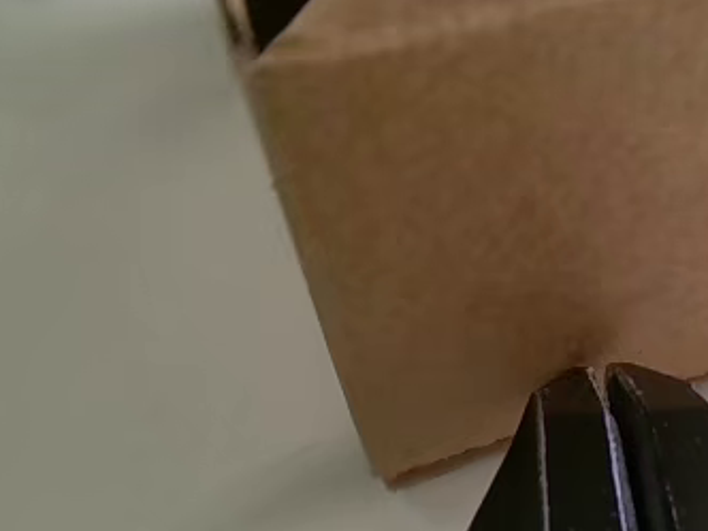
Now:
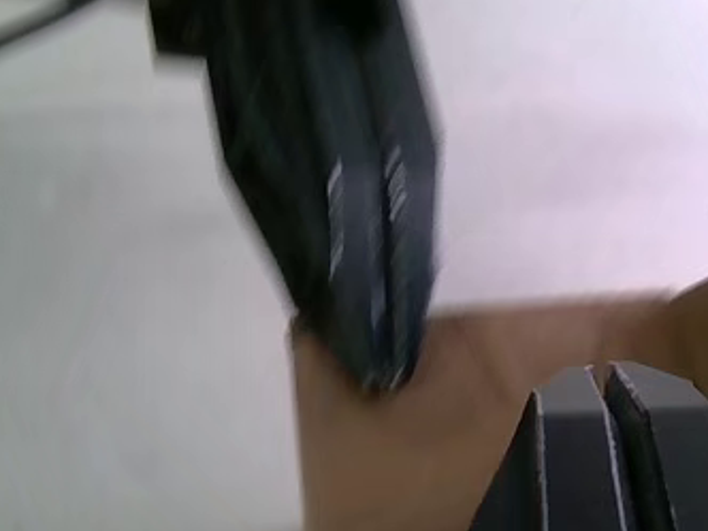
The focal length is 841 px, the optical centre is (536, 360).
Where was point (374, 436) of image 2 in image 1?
moved
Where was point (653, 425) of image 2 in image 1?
on the gripper
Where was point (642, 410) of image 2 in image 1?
on the gripper
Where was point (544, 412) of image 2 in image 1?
on the gripper
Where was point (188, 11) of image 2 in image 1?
out of view
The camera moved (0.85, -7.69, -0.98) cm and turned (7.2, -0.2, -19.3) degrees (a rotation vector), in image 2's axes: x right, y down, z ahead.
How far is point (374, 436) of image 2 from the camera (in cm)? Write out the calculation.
In image 1: it moved, so can't triangulate
Depth ≈ 11.3 cm
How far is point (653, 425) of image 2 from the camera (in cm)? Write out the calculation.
In image 1: it moves with the camera, so can't triangulate
Depth ≈ 7.7 cm
